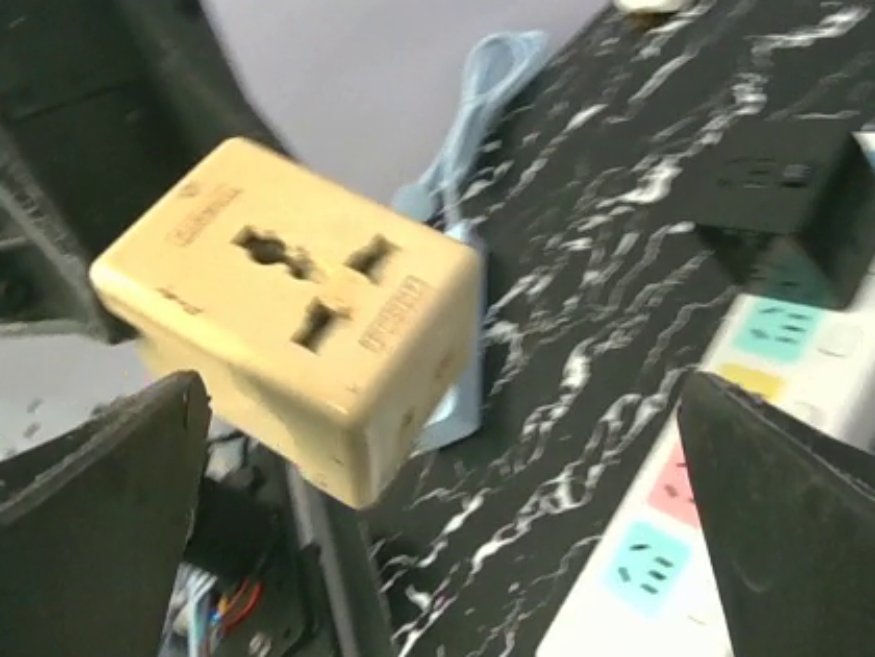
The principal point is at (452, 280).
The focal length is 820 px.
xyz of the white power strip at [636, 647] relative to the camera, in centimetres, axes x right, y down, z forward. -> [7.5, 14.9, 32.9]
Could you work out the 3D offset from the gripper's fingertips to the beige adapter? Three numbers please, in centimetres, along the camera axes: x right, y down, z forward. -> [-2.3, -1.3, 0.7]
